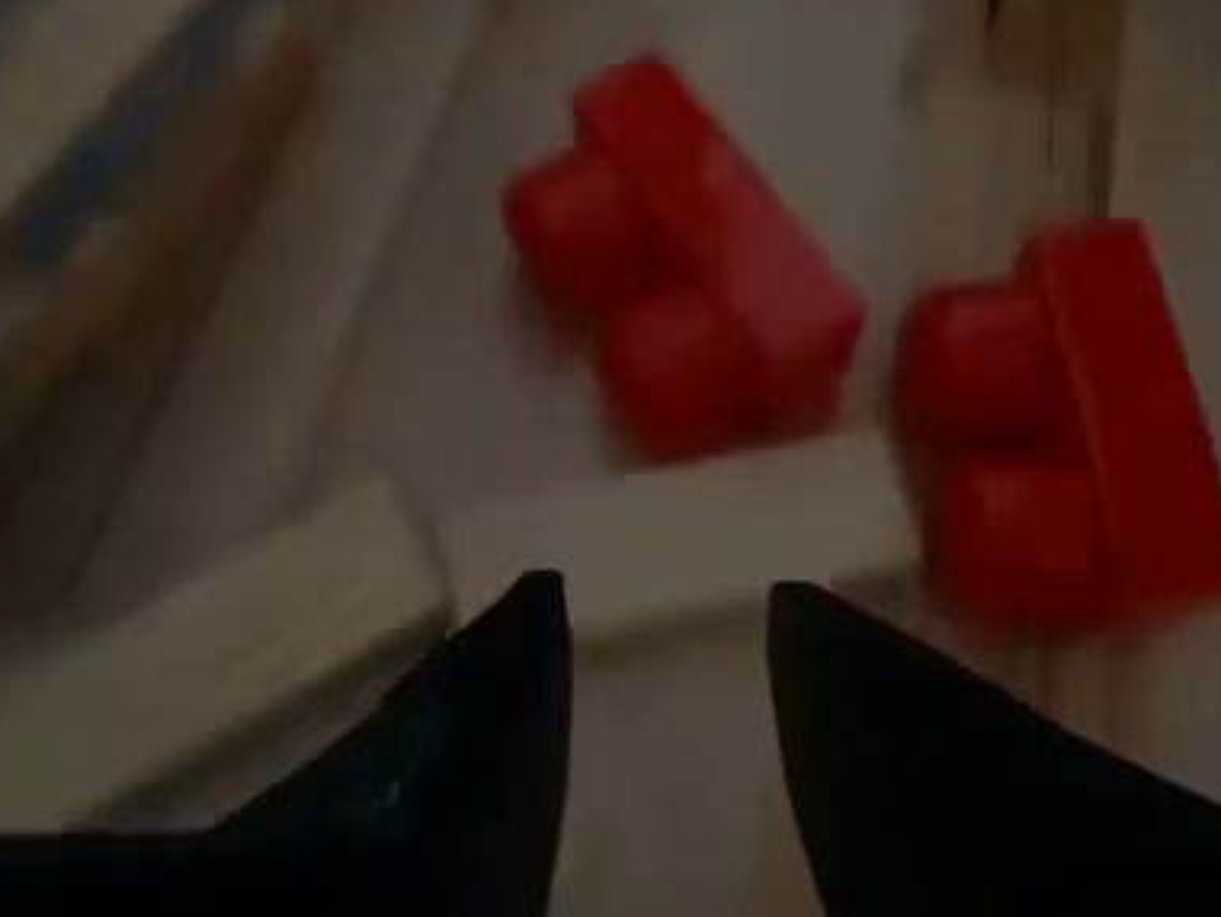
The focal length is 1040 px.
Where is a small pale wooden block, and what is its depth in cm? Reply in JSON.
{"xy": [671, 546], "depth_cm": 17.6}
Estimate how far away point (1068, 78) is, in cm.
22.8
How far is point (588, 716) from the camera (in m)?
0.168
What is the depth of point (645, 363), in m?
0.173
